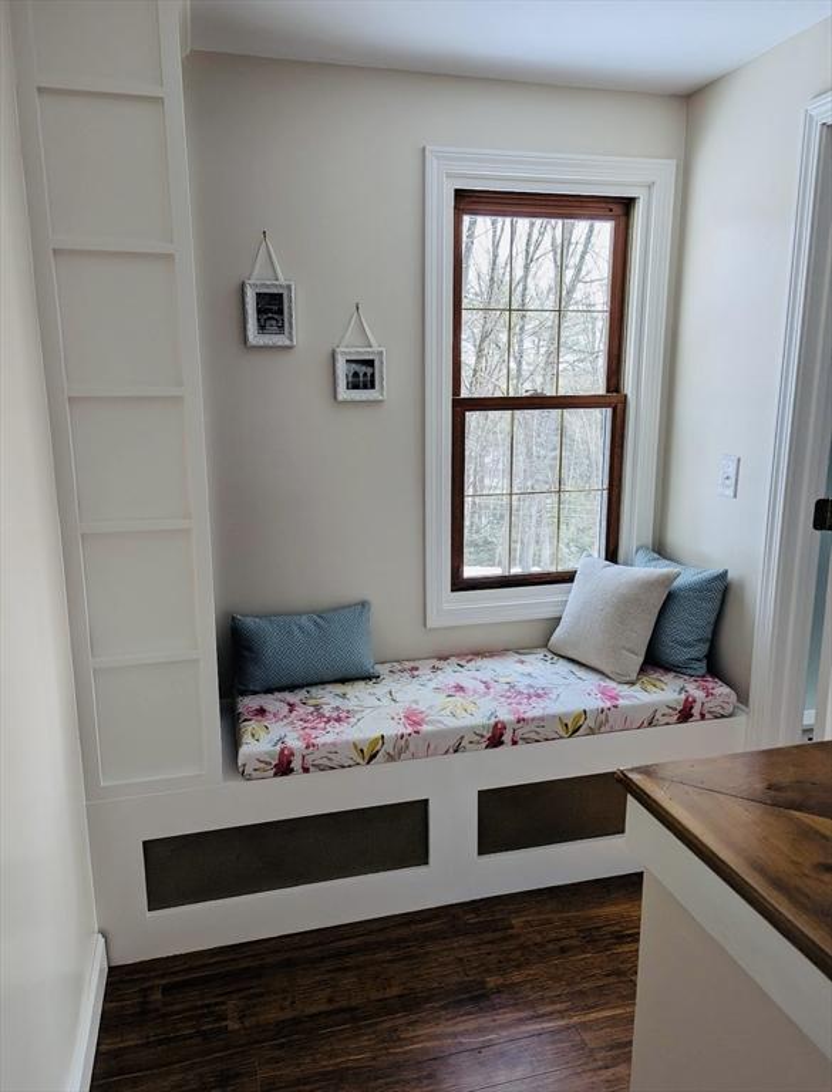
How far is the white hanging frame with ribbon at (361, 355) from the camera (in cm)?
250.6
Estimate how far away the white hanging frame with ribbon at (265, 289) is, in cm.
238.5
